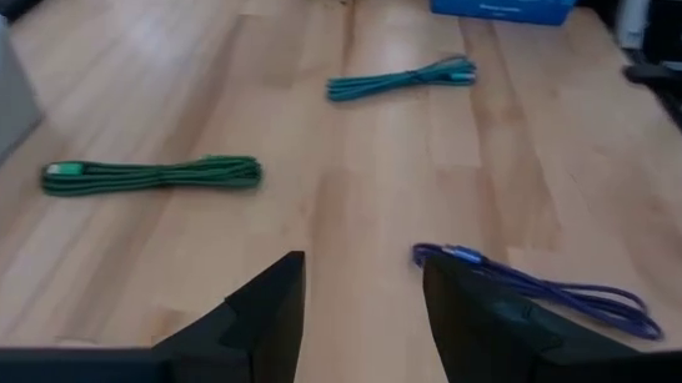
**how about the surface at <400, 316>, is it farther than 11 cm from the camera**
Yes.

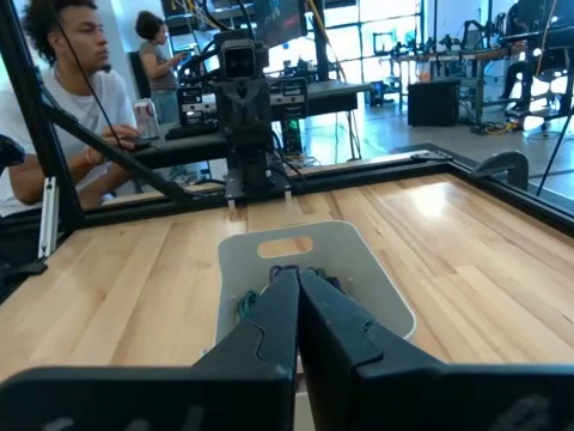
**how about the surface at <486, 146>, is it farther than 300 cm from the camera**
Yes.

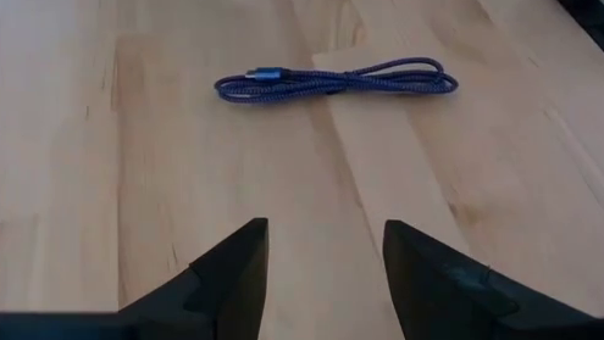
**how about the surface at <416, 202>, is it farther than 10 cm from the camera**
Yes.

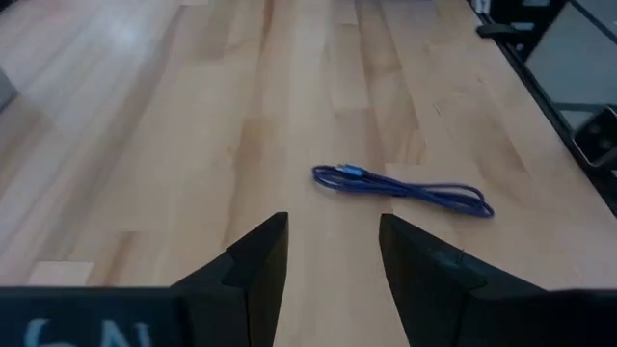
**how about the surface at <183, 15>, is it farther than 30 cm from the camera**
Yes.

